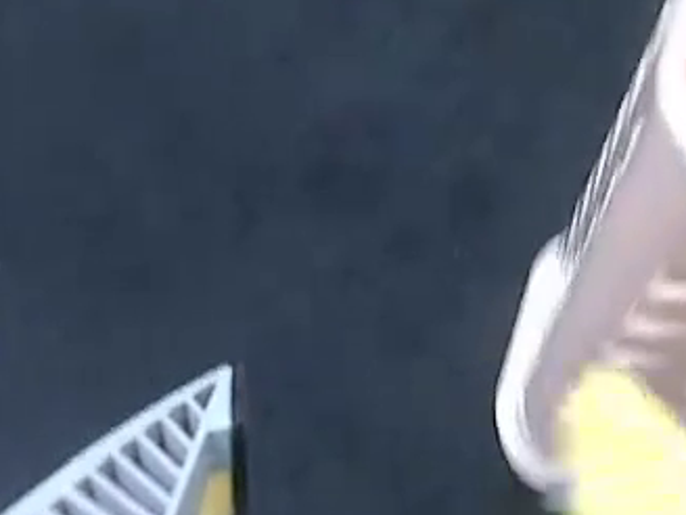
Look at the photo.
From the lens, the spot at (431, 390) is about 0.277 m away.
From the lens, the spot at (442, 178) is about 0.308 m away.
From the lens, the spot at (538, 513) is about 0.261 m away.
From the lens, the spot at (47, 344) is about 0.282 m away.
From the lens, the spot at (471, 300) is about 0.289 m away.
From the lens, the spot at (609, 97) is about 0.322 m away.
